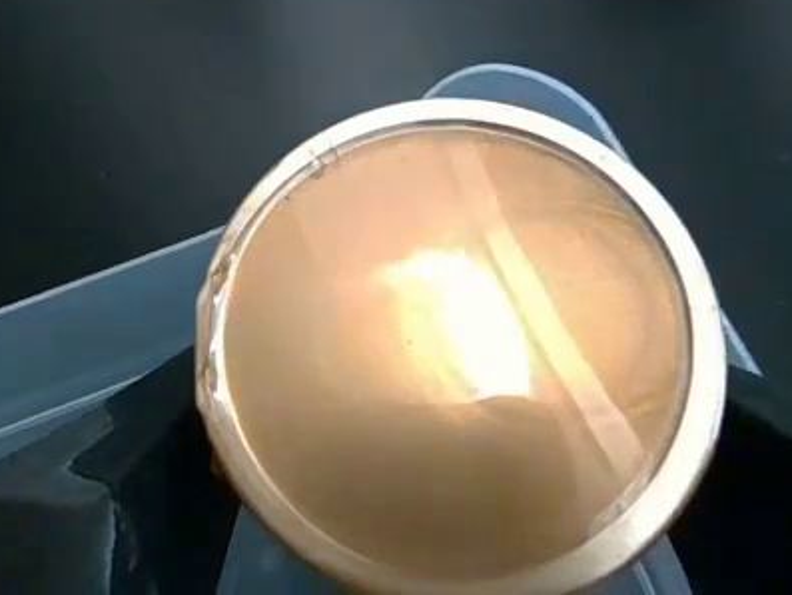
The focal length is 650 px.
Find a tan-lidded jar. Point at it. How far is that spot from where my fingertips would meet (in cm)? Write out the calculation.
Where the fingertips would meet: at (436, 354), depth ~ 10.9 cm
Tan-lidded jar: at (459, 340), depth ~ 7.6 cm
Forward = object depth - fingertip depth = 7.6 - 10.9 = -3.3 cm
Right of the fingertips ~ 0.0 cm
Down from the fingertips ~ -0.7 cm
Straight-line distance = sqrt(forward**2 + right**2 + down**2) = sqrt((-3.3)**2 + 0.0**2 + (-0.7)**2) = 3.4 cm
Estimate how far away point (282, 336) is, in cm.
7.6
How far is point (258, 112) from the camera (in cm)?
22.4
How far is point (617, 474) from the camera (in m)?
0.068
